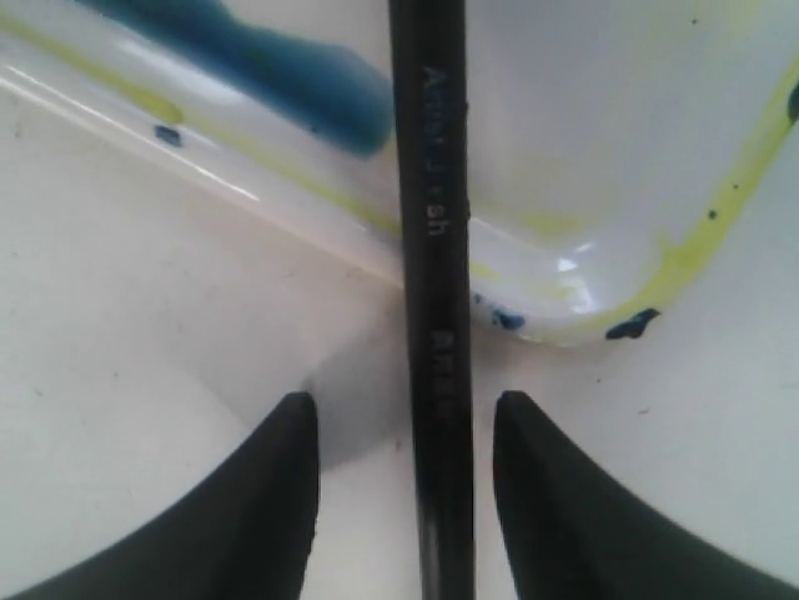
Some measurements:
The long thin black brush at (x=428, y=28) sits 8.8 centimetres from the camera.
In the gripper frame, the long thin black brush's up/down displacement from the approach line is 7.3 centimetres up.
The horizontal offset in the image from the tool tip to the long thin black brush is 0.3 centimetres right.
